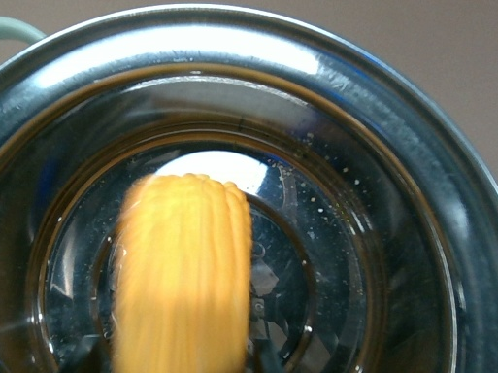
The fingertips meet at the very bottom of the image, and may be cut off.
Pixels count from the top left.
What vertical correction in the tool frame aligns the tool tip with the corn near (182, 305)? Give it in inches. Just the number. Positive means up. +1
